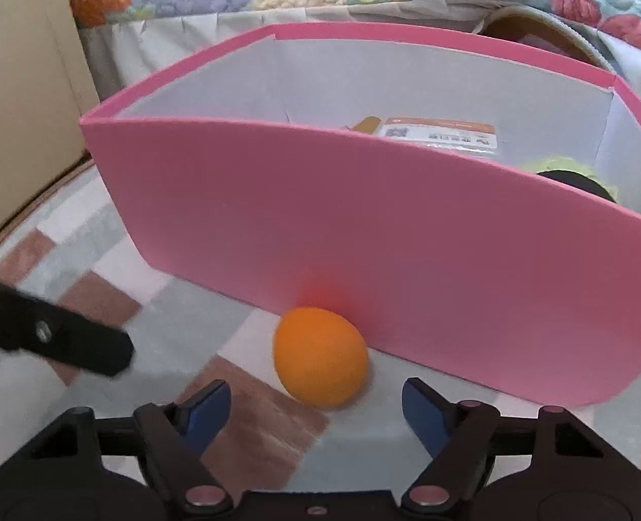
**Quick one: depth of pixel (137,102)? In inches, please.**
Approximately 7.2 inches.

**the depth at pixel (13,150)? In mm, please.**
Approximately 291 millimetres.

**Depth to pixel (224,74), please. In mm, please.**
Approximately 244 millimetres.

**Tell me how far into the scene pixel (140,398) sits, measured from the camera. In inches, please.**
Approximately 6.5 inches.

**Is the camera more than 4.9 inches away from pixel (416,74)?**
Yes.

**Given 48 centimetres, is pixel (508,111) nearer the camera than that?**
Yes.

